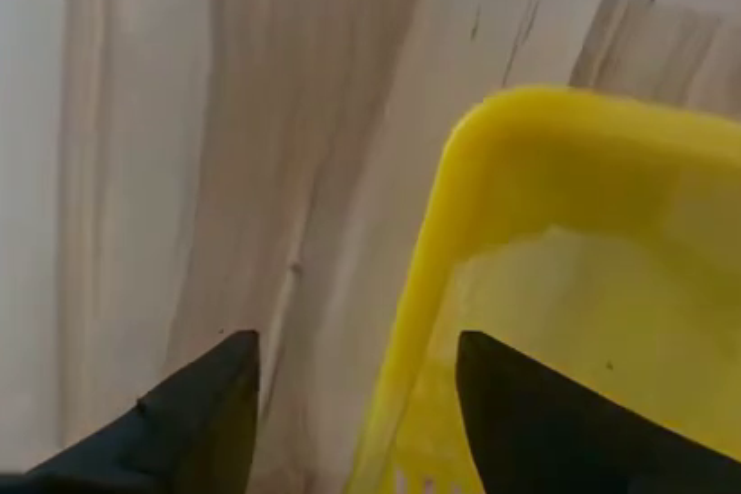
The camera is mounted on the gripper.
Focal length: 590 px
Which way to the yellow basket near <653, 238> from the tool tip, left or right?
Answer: Right
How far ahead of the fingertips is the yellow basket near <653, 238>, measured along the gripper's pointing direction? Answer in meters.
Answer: 0.023m
